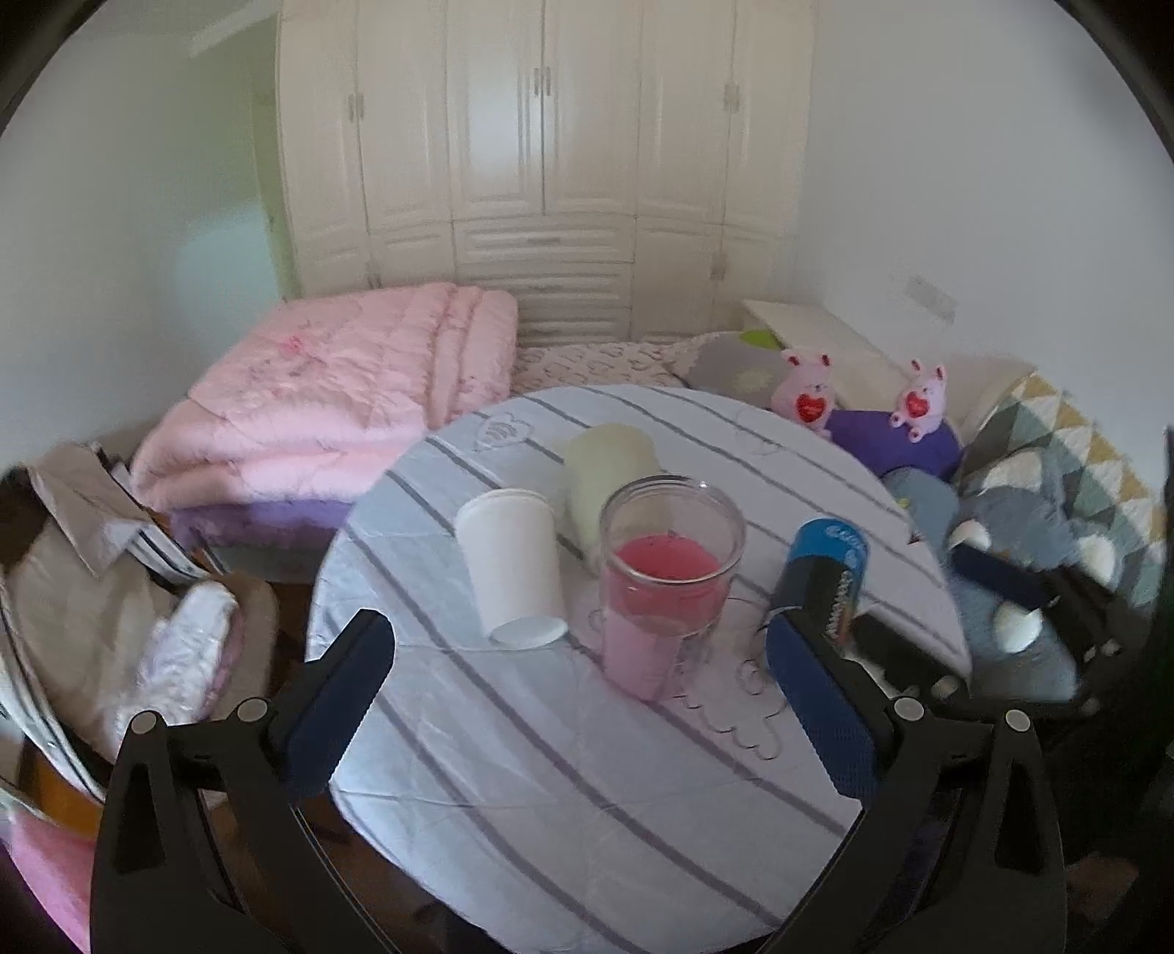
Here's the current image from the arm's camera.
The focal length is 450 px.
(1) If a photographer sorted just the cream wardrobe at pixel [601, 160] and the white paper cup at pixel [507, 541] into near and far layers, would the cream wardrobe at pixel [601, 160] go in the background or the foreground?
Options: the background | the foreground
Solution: the background
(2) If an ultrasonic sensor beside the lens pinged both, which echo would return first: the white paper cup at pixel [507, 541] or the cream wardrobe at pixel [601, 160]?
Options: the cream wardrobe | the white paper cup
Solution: the white paper cup
